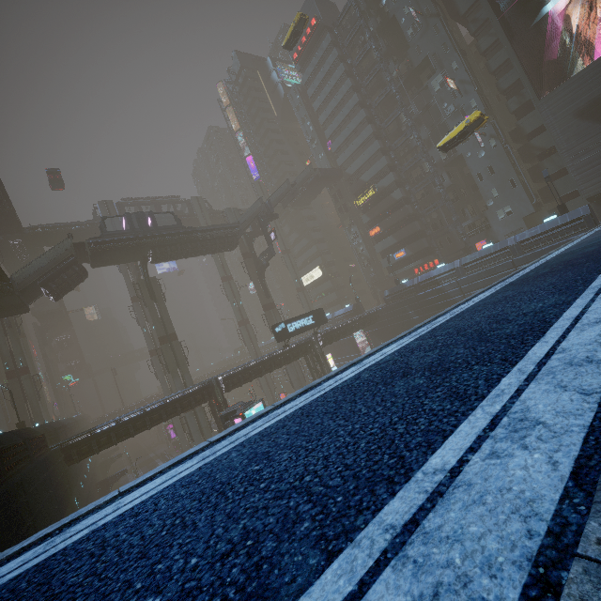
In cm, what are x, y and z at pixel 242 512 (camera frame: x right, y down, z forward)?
(-43, 156, 221)

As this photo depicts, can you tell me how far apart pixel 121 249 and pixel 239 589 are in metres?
38.6

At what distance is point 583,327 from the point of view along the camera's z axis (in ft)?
10.4

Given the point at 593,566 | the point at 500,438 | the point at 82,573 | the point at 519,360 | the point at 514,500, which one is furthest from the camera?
the point at 519,360

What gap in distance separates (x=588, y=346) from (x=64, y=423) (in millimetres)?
44934

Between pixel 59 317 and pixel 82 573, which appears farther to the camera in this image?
pixel 59 317

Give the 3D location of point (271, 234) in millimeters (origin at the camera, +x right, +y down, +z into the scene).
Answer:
(-4149, -9590, 43531)

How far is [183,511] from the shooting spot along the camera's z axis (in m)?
2.63

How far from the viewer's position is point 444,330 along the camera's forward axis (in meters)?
6.16

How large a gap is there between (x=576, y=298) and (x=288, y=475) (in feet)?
16.1

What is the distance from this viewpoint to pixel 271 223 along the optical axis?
219ft

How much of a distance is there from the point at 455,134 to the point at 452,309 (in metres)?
26.8

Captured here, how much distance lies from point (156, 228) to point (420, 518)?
131 ft

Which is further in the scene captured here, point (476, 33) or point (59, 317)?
point (59, 317)

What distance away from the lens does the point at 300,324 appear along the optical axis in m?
35.0

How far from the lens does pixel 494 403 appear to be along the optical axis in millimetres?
2328

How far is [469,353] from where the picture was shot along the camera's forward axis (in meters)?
3.88

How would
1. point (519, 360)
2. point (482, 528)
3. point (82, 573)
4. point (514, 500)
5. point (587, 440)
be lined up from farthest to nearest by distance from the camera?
point (519, 360) > point (82, 573) > point (587, 440) > point (514, 500) > point (482, 528)

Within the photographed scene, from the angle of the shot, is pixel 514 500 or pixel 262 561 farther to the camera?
pixel 262 561

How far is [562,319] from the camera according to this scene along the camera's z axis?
373 centimetres

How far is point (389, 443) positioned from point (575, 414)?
3.91 feet

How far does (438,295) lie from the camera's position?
37844 millimetres

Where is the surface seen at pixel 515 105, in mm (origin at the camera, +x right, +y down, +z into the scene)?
(27380, -24864, 38344)
